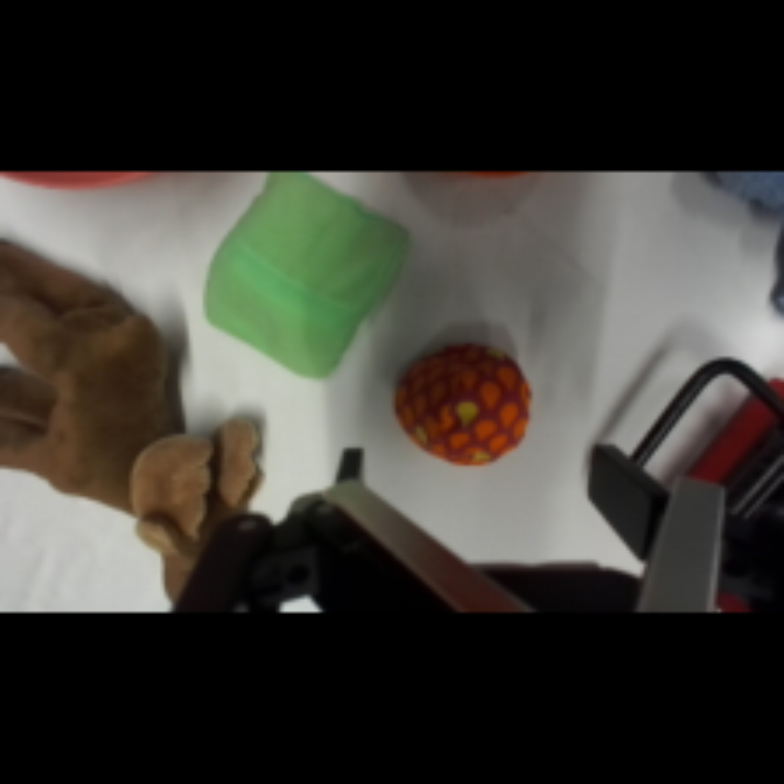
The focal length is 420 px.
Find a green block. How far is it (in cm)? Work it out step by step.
Position in the image: (306, 271)
Edges: (230, 232), (370, 312)
Size in the image = sqrt((370 - 230)**2 + (312 - 232)**2) = 161 px
Actual size ~ 7.4 cm
Depth = focal length * actual size / size in the image = 420 * 7.4 / 161 = 19.3 cm
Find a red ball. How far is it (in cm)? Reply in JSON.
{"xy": [463, 404], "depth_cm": 21.2}
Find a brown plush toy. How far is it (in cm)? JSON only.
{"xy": [106, 411], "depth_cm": 22.2}
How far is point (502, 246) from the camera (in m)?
0.240
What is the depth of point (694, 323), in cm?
25.1
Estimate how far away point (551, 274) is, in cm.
24.4
